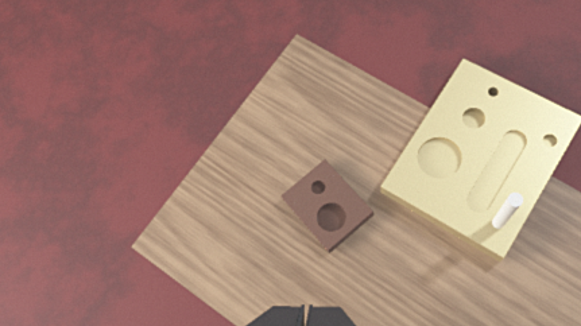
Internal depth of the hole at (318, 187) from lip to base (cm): 0.6 centimeters
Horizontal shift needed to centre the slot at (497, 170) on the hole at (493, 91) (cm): 7.2 centimeters
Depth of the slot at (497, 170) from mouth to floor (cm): 0.4 centimeters
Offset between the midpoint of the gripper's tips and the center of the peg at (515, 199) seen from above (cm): 14.5 centimeters
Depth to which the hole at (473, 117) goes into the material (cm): 0.9 centimeters
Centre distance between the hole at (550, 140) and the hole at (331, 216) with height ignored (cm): 19.4 centimeters
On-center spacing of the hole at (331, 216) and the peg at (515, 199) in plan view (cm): 13.7 centimeters
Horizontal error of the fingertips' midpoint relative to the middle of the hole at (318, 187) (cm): 14.2 centimeters
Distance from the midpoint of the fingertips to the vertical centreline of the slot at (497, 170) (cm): 18.0 centimeters
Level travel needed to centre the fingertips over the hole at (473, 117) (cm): 21.3 centimeters
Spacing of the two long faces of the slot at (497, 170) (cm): 2.0 centimeters
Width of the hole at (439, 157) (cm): 3.7 centimeters
